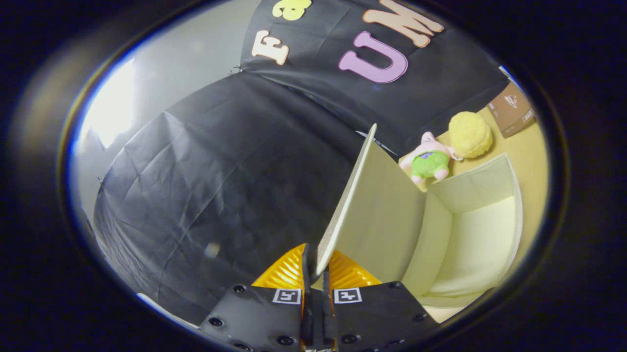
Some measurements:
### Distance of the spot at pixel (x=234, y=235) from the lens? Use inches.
20.2

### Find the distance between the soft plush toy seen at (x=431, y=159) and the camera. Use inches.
16.6

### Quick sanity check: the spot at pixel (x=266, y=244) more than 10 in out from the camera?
Yes.

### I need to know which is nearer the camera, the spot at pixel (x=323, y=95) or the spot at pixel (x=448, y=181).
spot at pixel (x=448, y=181)

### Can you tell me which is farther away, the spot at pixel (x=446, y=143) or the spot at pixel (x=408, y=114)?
spot at pixel (x=408, y=114)

